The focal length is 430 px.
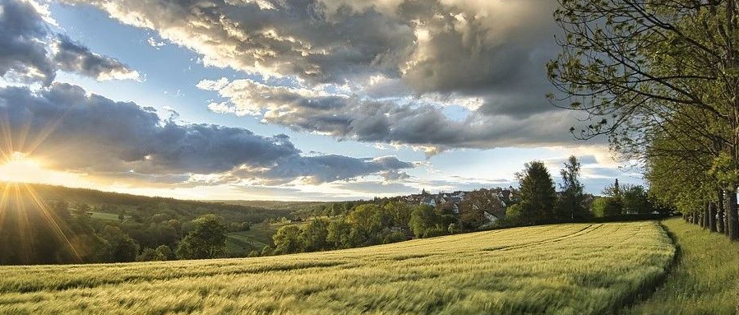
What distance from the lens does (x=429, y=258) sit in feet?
65.1

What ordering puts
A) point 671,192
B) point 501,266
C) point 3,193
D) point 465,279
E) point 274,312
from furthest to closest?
point 3,193
point 671,192
point 501,266
point 465,279
point 274,312

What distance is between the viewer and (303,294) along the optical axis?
25.1 feet

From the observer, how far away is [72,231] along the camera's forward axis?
70.1m

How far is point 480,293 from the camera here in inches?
305

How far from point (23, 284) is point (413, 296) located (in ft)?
30.4

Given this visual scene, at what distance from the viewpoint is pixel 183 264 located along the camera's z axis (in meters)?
19.0

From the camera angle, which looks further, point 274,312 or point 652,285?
point 652,285

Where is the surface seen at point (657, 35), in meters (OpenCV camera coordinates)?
(4.45, -1.87, 6.99)

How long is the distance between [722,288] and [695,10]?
700cm

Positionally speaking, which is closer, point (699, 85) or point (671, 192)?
point (699, 85)

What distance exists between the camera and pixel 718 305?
8.08 m

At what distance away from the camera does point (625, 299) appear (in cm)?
924

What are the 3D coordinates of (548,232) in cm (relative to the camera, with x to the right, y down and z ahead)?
(2328, 987, 5694)

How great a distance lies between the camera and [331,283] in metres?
9.41

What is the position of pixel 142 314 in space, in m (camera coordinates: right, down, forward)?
(-2.82, 1.95, 5.16)

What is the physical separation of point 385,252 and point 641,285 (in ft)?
58.6

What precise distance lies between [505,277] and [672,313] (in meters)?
3.74

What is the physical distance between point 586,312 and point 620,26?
4.49 metres

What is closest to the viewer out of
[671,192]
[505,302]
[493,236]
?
[505,302]

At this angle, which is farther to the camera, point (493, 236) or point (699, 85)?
point (493, 236)

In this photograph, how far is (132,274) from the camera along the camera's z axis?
1272 centimetres

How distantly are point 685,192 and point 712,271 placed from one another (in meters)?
21.5
